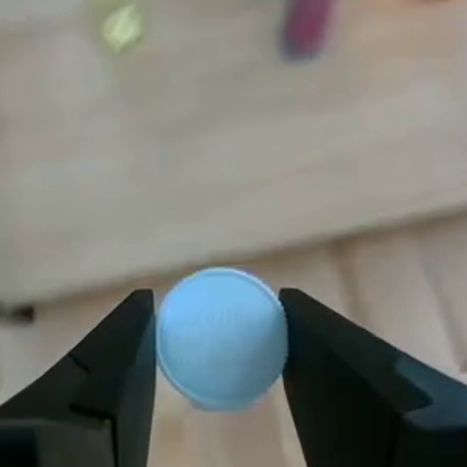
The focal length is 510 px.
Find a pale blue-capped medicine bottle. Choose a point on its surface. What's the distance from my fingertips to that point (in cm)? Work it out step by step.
Where the fingertips would meet: pixel (228, 317), depth: about 10.9 cm
Pale blue-capped medicine bottle: pixel (218, 337), depth: about 9.6 cm
Forward = object depth - fingertip depth = 9.6 - 10.9 = -1.3 cm
Right of the fingertips: about -0.3 cm
Down from the fingertips: about 0.2 cm
Total distance = sqrt(forward^2 + right^2 + down^2) = sqrt((-1.3)^2 + (-0.3)^2 + 0.2^2) = 1.3 cm
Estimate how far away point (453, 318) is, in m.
0.24
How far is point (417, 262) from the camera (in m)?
0.25
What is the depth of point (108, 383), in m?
0.07
